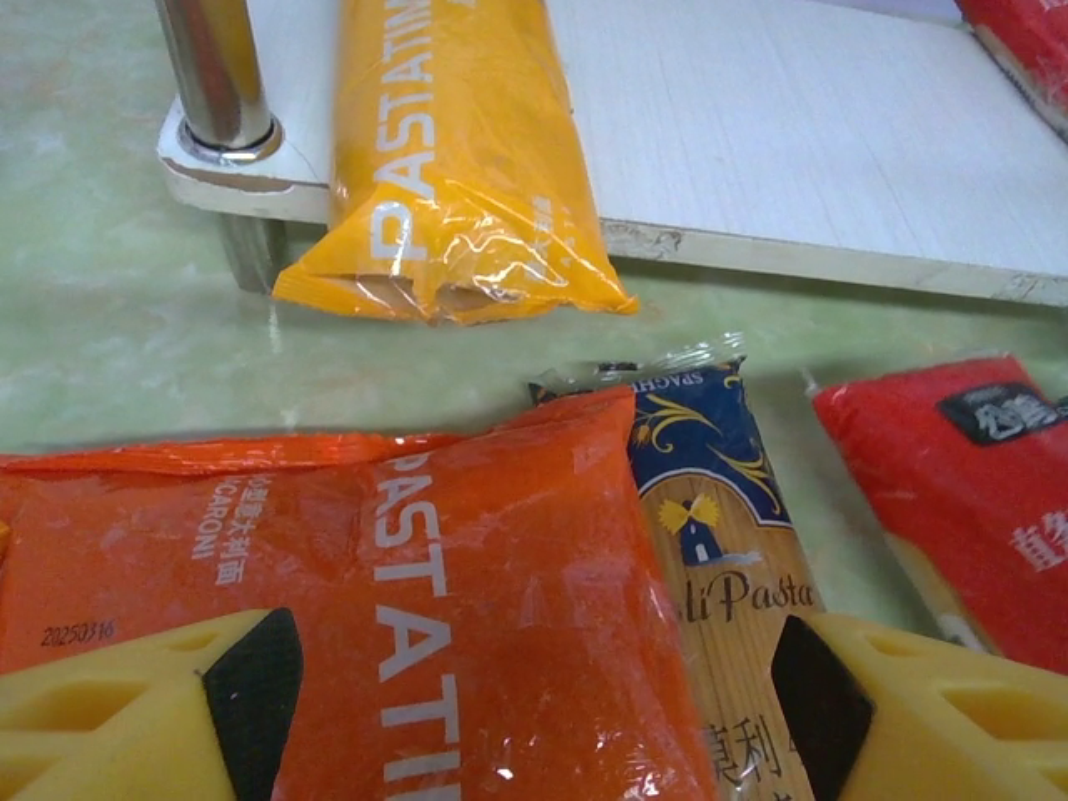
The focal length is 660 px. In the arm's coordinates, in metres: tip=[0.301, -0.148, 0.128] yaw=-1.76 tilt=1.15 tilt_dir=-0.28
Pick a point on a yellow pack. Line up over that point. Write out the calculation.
Yellow pack: pixel (453, 151)
Where the gripper would land: (490, 686)
Gap right in the image ≈ -0.023 m
Gap up in the image ≈ 0.120 m
Image right, in the arm's axes = (cos(yaw), sin(yaw)) = (cos(-1.76), sin(-1.76)) = (-0.188, -0.982)
Image up, in the arm's axes = (-sin(yaw), cos(yaw)) = (0.982, -0.188)
Move = gap right × image right + gap up × image up = -0.023 × (-0.188, -0.982) + 0.120 × (0.982, -0.188) = (0.122, 0.000) m
Target = tip + move = (0.301, -0.148) + (0.122, 0.000) = (0.423, -0.148) m
Distance to move = √(0.122² + 0.000²) = 0.122 m
Already lined up (within 0.02 m)? 0.122 ≥ 0.02, so no
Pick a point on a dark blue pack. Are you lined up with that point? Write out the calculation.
Dark blue pack: pixel (718, 559)
Where the gripper would land: (490, 686)
Gap right in the image ≈ 0.068 m
Gap up in the image ≈ 0.045 m
Image right, in the arm's axes = (cos(yaw), sin(yaw)) = (cos(-1.76), sin(-1.76)) = (-0.188, -0.982)
Image up, in the arm's axes = (-sin(yaw), cos(yaw)) = (0.982, -0.188)
Move = gap right × image right + gap up × image up = 0.068 × (-0.188, -0.982) + 0.045 × (0.982, -0.188) = (0.031, -0.075) m
Target = tip + move = (0.301, -0.148) + (0.031, -0.075) = (0.332, -0.223) m
Distance to move = √(0.031² + (-0.075)²) = 0.081 m
Lined up (within 0.02 m)? 0.081 ≥ 0.02, so no
